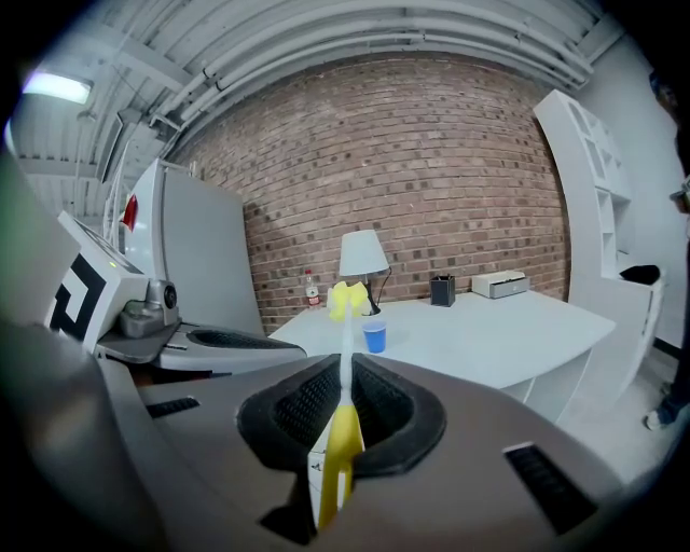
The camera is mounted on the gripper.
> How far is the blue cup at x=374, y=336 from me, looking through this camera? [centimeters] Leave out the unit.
40.7
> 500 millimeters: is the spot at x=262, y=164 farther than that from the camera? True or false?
True.
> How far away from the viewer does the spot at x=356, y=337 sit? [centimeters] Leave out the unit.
52.1
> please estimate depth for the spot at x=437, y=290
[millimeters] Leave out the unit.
649
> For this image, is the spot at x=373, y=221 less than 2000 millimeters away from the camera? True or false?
True.
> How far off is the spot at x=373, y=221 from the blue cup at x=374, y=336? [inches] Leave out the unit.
23.6
